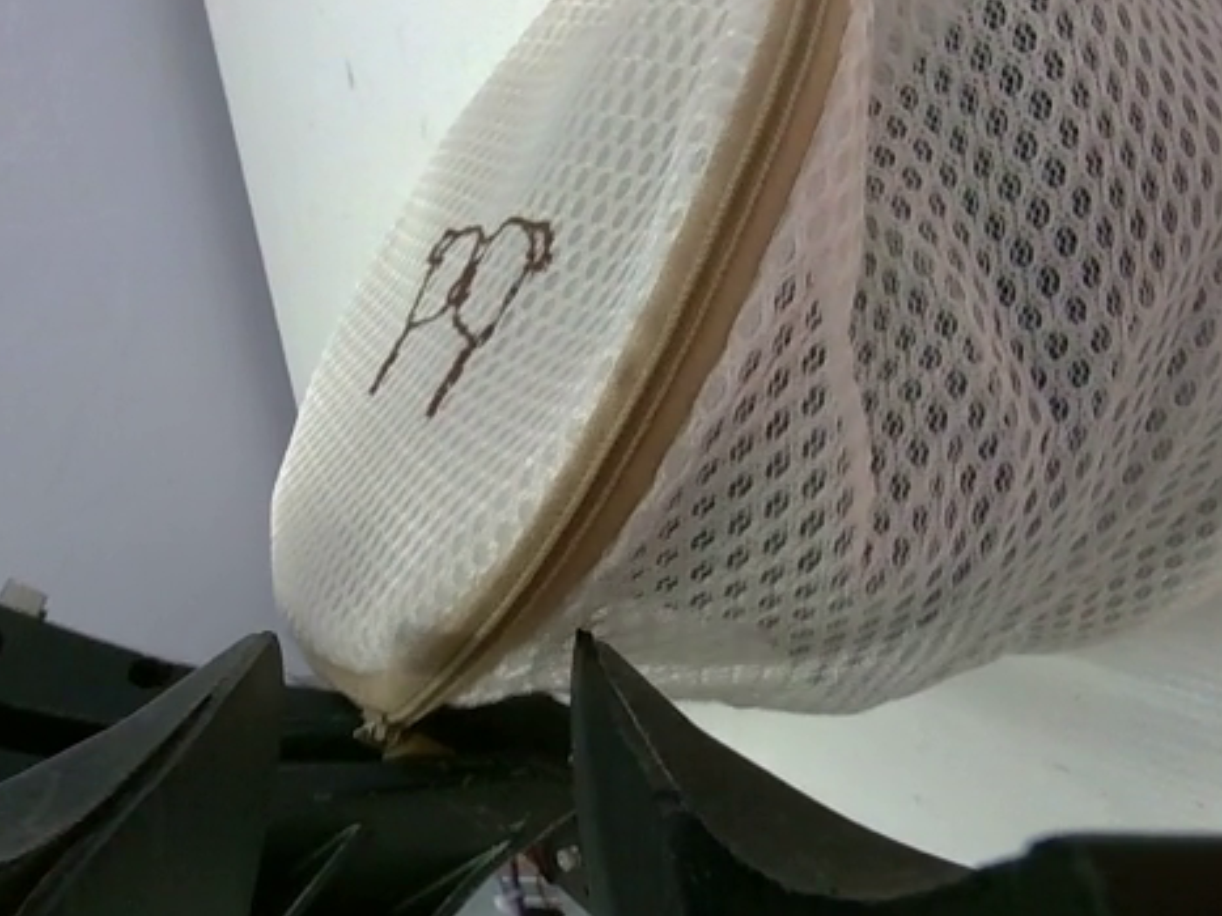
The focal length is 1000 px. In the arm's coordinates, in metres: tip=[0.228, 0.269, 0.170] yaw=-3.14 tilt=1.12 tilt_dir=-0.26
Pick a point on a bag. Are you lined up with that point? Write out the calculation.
Bag: pixel (802, 344)
Where the gripper would land if lowered vertically: (445, 694)
Error right in the image ≈ 0.015 m
Error up in the image ≈ 0.053 m
Image right, in the arm's axes = (cos(yaw), sin(yaw)) = (cos(-3.14), sin(-3.14)) = (-1.000, -0.002)
Image up, in the arm's axes = (-sin(yaw), cos(yaw)) = (0.002, -1.000)
Move = error right × image right + error up × image up = 0.015 × (-1.000, -0.002) + 0.053 × (0.002, -1.000) = (-0.015, -0.053) m
Target = tip + move = (0.228, 0.269) + (-0.015, -0.053) = (0.213, 0.216) m
Length of the move = √((-0.015)² + (-0.053)²) = 0.055 m
Lined up (within 0.02 m)? 0.055 ≥ 0.02, so no
